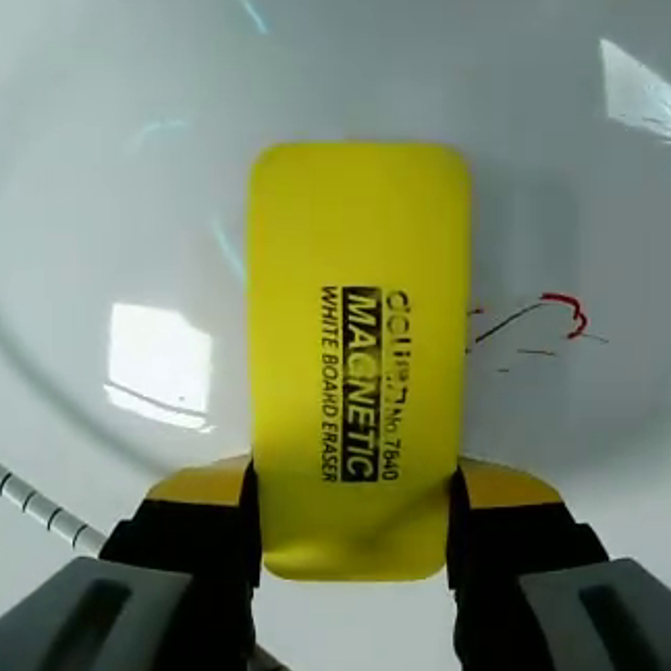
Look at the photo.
How wide is the yellow eraser at pixel <358, 227> where the fingers would close on it?
The yellow eraser at pixel <358, 227> has a width of 1.7 in.

Distance of the yellow eraser at pixel <358, 227> from the lens?
The picture puts the yellow eraser at pixel <358, 227> at a depth of 3.4 in.

